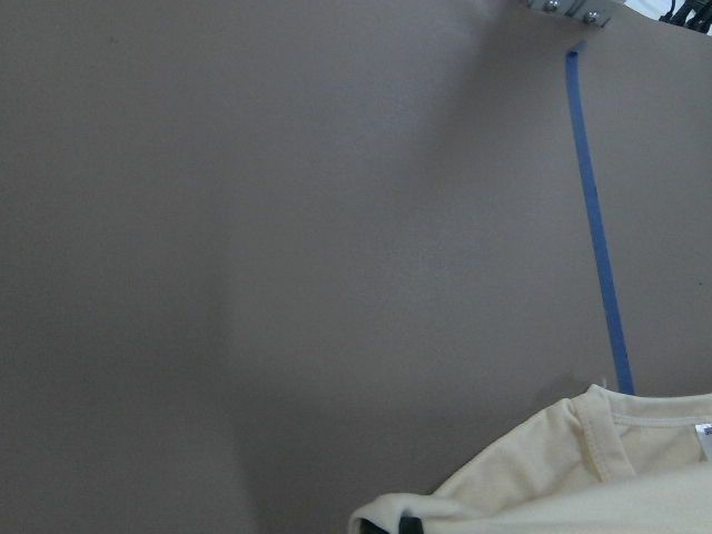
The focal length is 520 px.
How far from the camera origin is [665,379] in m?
0.29

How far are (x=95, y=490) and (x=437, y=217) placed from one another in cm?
20.1

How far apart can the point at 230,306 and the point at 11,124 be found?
12.8 centimetres

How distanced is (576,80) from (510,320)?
0.603ft

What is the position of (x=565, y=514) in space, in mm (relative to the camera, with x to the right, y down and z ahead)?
(92, 108, 228)

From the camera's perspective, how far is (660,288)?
312 millimetres

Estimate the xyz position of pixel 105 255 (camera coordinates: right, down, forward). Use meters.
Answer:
(-0.109, -0.006, 0.225)

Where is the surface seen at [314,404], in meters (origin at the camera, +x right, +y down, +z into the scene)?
(-0.019, 0.060, 0.231)

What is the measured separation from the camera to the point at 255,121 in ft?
0.88

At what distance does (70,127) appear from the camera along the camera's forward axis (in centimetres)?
23.8

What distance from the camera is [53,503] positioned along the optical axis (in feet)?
0.63

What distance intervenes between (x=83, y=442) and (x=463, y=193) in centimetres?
21.9

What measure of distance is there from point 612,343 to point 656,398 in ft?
0.12

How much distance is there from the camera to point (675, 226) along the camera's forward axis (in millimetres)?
332

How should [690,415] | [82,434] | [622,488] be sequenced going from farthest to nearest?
[690,415], [622,488], [82,434]

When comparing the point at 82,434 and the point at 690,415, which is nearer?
the point at 82,434

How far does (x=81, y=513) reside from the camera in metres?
0.19

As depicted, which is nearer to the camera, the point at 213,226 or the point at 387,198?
the point at 213,226

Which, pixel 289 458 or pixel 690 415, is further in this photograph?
pixel 690 415

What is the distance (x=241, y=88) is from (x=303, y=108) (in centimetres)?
3.3

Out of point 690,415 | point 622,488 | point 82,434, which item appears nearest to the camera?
point 82,434

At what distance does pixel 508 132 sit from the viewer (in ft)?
1.04

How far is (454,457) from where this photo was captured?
9.50 inches
